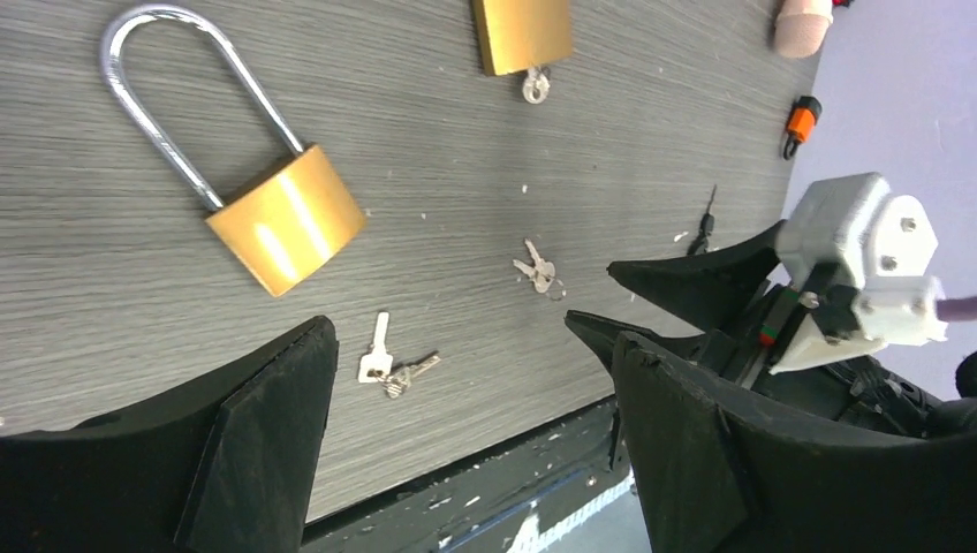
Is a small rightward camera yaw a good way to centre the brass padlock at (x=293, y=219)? no
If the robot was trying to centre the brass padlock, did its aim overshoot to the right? yes
